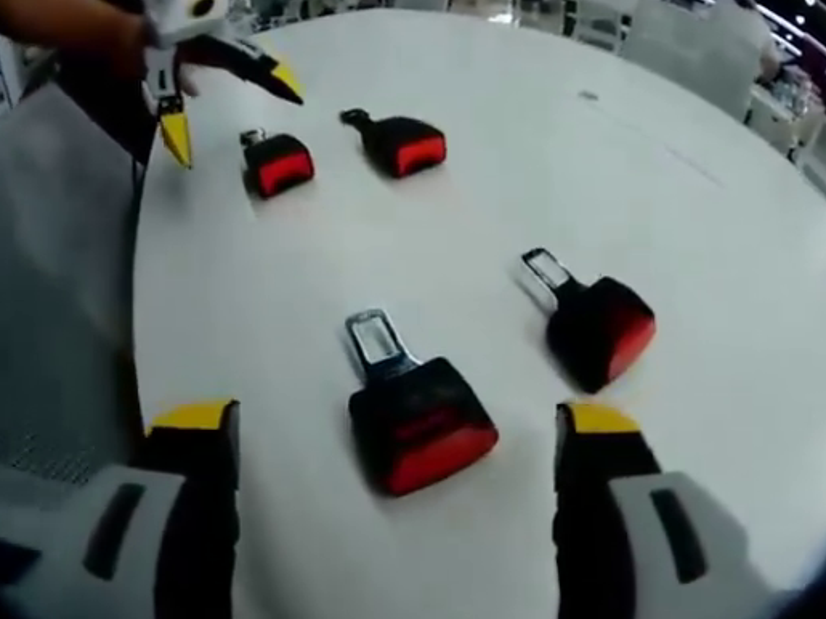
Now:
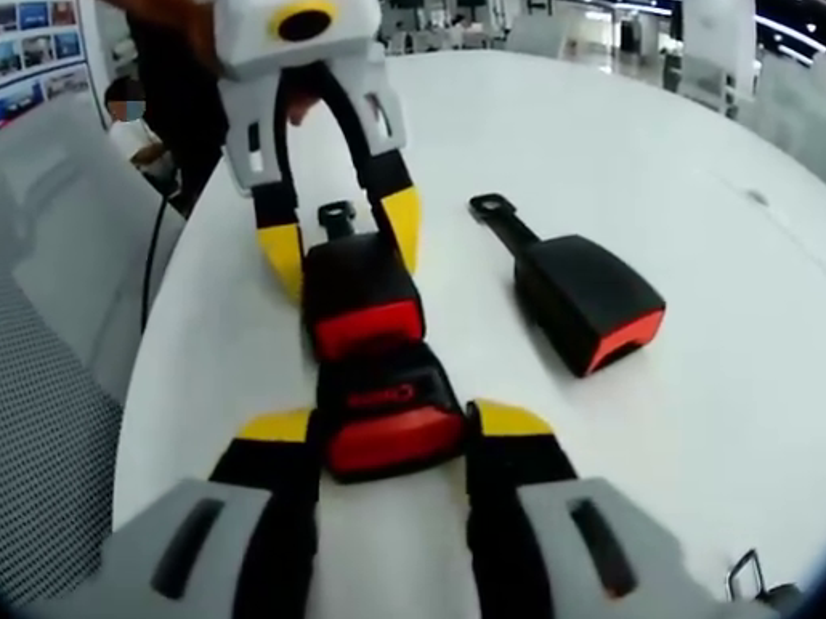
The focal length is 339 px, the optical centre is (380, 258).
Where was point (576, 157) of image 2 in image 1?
[425, 83]
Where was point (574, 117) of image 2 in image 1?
[435, 57]
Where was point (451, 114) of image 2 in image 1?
[334, 66]
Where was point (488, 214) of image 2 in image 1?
[350, 119]
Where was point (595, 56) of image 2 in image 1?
[496, 5]
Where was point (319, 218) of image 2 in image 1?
[241, 140]
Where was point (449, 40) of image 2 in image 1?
[344, 1]
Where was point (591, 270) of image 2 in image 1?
[399, 126]
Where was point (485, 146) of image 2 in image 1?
[356, 84]
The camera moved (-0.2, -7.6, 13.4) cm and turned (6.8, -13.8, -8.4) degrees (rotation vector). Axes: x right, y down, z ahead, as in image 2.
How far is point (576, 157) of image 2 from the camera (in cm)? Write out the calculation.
Same point in image 1: (425, 83)
Lens distortion: too large to triangulate
Depth by eye ≈ 30.1 cm
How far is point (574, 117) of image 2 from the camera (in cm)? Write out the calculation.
Same point in image 1: (435, 57)
Lens distortion: too large to triangulate
Depth by eye ≈ 40.7 cm
